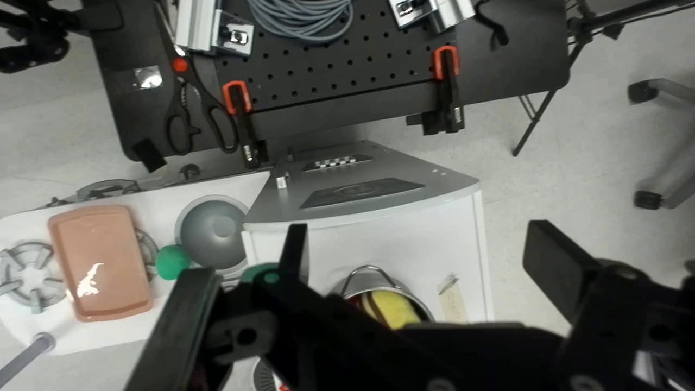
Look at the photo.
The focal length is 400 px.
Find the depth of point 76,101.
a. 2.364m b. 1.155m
b.
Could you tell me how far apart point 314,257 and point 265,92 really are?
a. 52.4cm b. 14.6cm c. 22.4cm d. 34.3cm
c.
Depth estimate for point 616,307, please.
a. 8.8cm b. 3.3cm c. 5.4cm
a.
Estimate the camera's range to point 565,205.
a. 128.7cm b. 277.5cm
a.
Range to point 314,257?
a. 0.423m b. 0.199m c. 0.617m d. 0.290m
a.
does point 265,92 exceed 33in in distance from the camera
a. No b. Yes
a.
